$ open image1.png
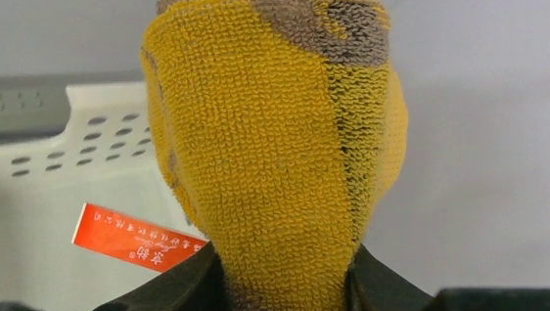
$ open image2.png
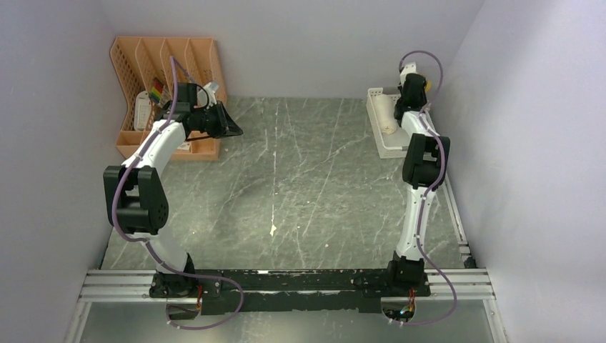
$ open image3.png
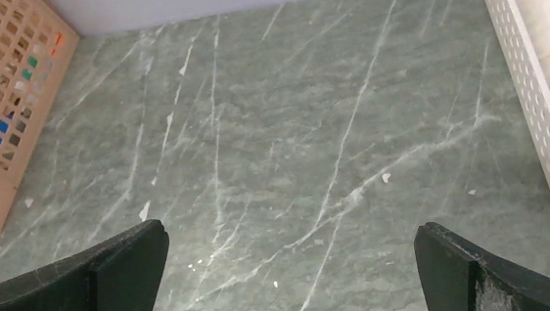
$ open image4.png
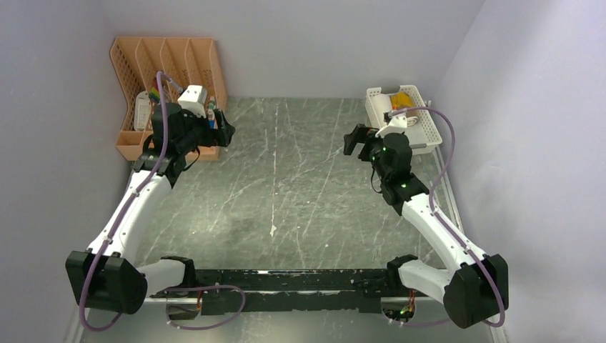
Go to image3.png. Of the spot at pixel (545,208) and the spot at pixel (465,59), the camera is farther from the spot at pixel (465,59).
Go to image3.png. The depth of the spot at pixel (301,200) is 410 mm.
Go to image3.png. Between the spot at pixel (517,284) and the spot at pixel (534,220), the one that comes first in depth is the spot at pixel (517,284).
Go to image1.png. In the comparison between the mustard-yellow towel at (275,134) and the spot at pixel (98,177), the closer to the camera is the mustard-yellow towel at (275,134).
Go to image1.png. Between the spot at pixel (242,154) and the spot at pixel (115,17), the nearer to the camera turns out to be the spot at pixel (242,154).
